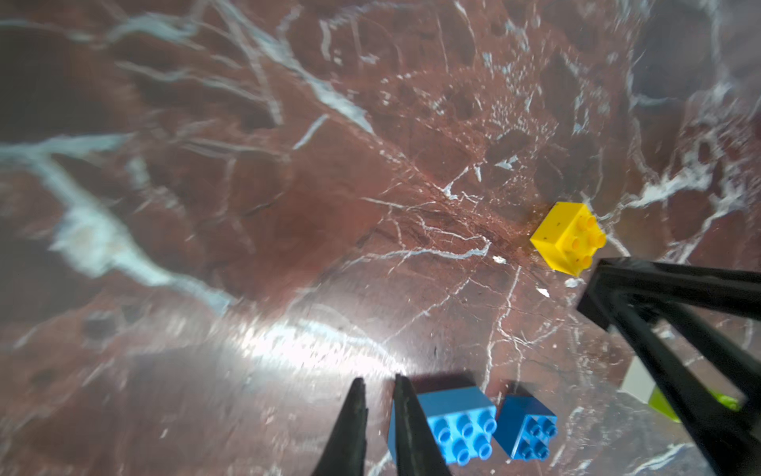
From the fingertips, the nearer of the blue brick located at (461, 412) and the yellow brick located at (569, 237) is the blue brick.
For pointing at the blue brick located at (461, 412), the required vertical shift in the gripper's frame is down.
